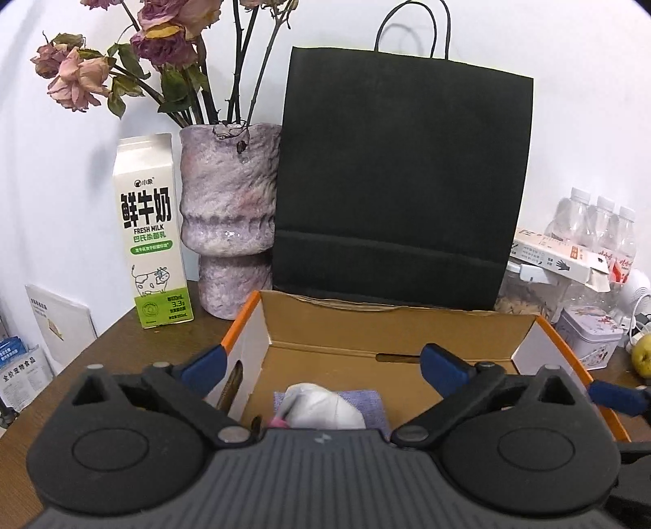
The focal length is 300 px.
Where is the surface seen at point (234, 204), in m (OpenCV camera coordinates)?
(-0.094, -0.070, 0.305)

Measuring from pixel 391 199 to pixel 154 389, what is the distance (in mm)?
266

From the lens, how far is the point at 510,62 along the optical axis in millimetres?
284

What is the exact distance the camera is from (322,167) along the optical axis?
0.289 meters

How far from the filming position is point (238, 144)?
0.912 feet

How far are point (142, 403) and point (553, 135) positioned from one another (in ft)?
1.678

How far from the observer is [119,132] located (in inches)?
16.42

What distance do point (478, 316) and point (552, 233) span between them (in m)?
0.209

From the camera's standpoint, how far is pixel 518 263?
294 mm

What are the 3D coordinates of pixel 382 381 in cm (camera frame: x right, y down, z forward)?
(6.0, 11.4, 29.6)

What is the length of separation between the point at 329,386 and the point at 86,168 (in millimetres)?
617

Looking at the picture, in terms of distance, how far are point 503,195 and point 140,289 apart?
1.364ft

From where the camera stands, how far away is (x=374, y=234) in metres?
0.305

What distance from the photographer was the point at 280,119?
38.7 centimetres

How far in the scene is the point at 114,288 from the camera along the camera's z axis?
22.07 inches

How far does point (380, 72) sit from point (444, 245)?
0.615ft

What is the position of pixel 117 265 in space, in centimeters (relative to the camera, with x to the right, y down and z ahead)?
(-43.5, -1.3, 53.2)

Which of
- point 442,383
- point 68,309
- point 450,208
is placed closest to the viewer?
point 442,383

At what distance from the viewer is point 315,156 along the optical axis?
28.6 centimetres

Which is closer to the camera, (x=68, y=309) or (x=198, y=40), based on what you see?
(x=198, y=40)

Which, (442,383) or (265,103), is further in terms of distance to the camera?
(265,103)

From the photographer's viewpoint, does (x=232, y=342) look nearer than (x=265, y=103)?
Yes

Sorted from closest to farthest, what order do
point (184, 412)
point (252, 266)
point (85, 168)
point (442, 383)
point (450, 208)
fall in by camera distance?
point (184, 412) < point (442, 383) < point (450, 208) < point (252, 266) < point (85, 168)
